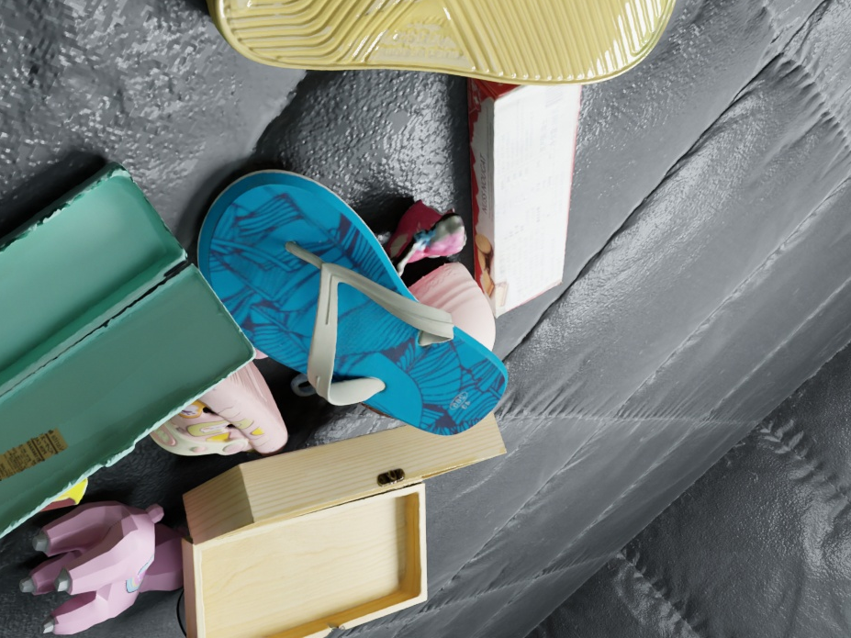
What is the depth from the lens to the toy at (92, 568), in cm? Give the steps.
Edges: (20, 583), (181, 583)
Physical size parallel to the image plane ≈ 13.5 cm
Size in pixels = 181 − 20 = 161 px
Focal length ≈ 840 px
Depth = focal length × physical size / size in pixels = 840 × 13.5 / 161 = 70.4 cm
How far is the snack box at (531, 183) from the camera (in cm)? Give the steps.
Edges: (512, 84), (498, 315)
Physical size parallel to the image plane ≈ 18.4 cm
Size in pixels = √((512 − 498)² + (315 − 84)²) = 231 px
Depth = focal length × physical size / size in pixels = 840 × 18.4 / 231 = 66.9 cm
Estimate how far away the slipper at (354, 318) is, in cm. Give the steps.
Edges: (219, 193), (457, 433)
Physical size parallel to the image plane ≈ 23.3 cm
Size in pixels = √((457 − 219)² + (433 − 193)²) = 338 px
Depth = focal length × physical size / size in pixels = 840 × 23.3 / 338 = 57.9 cm
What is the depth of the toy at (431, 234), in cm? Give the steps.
Edges: (387, 249), (463, 220)
Physical size parallel to the image plane ≈ 6.1 cm
Size in pixels = √((463 − 387)² + (249 − 220)²) = 81 px
Depth = focal length × physical size / size in pixels = 840 × 6.1 / 81 = 63.3 cm
